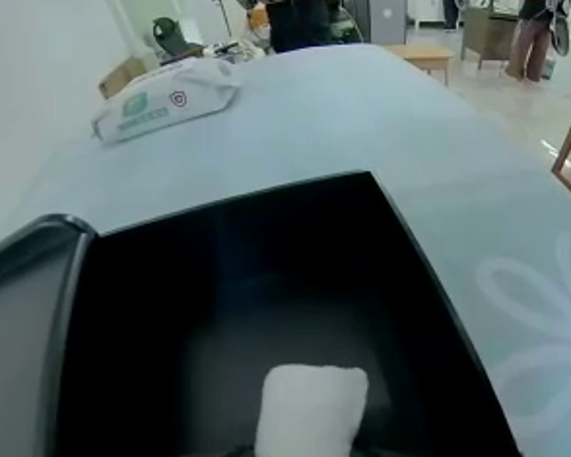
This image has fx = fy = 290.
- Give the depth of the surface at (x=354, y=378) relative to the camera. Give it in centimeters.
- Roughly 9.3 cm from the viewpoint.
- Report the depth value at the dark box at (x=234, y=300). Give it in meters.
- About 0.156 m from the camera.
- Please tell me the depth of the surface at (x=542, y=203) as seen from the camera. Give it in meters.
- 0.176 m, roughly.
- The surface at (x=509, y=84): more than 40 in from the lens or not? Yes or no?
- Yes.
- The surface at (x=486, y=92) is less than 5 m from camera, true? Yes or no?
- Yes.
